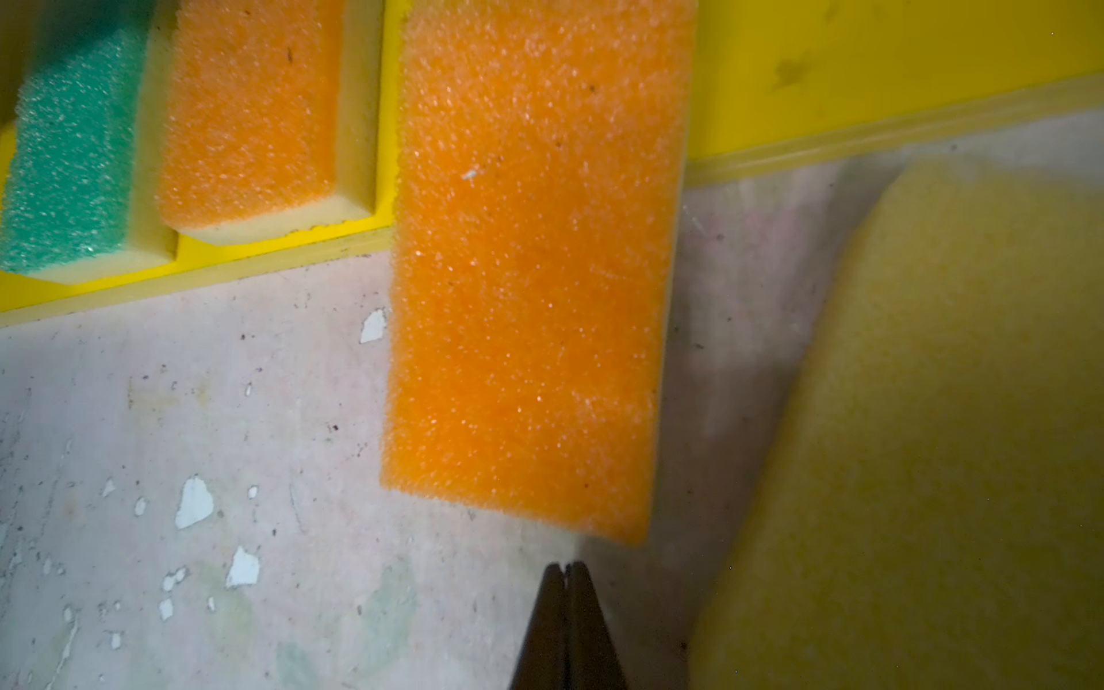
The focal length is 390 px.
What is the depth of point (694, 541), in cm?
9.9
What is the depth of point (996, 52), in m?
0.08
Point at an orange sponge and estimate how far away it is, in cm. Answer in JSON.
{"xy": [270, 142], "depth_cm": 11.7}
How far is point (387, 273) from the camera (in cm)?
13.7
